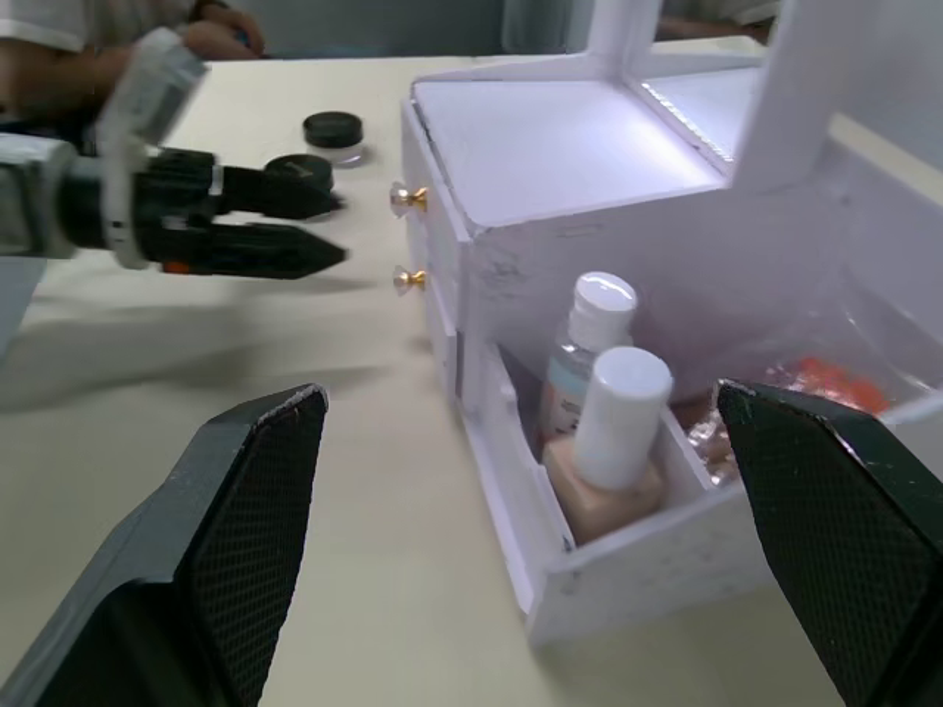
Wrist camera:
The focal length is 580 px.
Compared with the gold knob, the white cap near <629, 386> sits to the right in the photo.
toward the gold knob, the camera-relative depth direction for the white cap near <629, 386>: farther
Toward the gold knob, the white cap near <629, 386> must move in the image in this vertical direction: up.
